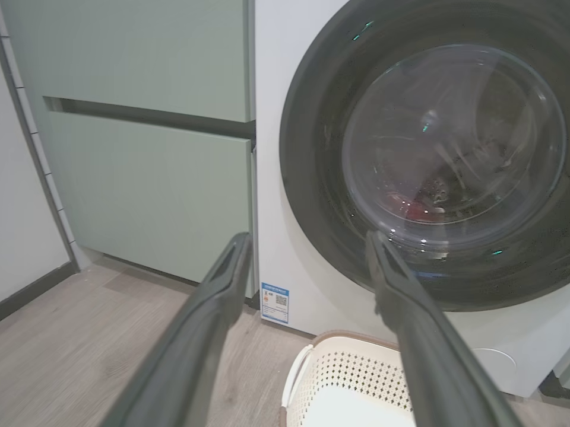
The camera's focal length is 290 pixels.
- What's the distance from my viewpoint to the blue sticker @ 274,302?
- approximately 68.7 centimeters
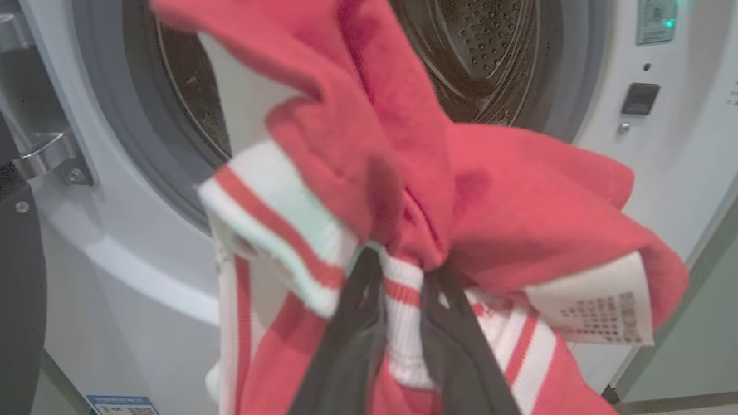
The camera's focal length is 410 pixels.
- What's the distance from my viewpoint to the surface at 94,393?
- approximately 46.4 centimeters
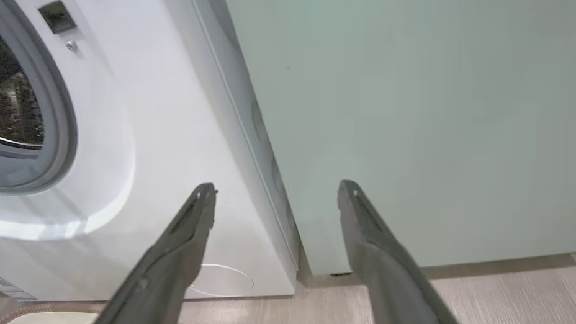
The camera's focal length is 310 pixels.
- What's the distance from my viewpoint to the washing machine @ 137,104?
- approximately 25.1 centimeters
